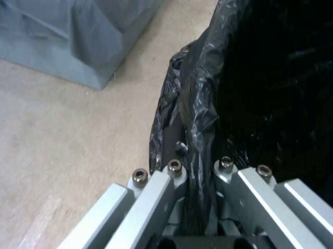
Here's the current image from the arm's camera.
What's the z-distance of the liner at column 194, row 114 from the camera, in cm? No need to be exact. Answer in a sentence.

The distance from the camera to the liner at column 194, row 114 is 11cm.

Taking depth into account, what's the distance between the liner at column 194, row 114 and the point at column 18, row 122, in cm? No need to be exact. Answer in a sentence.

The distance separating the liner at column 194, row 114 and the point at column 18, row 122 is roughly 84cm.

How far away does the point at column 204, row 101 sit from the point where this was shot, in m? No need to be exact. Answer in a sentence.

The point at column 204, row 101 lies at roughly 0.11m from the camera.

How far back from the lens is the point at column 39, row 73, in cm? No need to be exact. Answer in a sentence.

From the viewpoint of this photo, the point at column 39, row 73 is 82cm away.

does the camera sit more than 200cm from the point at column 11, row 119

no

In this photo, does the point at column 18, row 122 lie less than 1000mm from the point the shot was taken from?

yes

